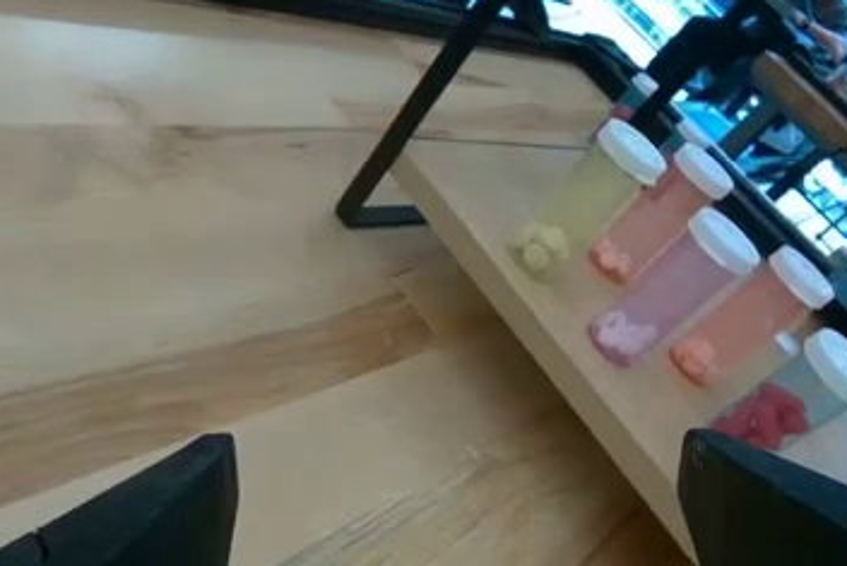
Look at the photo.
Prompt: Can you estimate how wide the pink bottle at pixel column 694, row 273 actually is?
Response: 2.3 centimetres

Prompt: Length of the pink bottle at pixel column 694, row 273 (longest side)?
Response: 6.5 centimetres

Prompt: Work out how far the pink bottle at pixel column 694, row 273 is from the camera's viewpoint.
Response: 27.1 centimetres

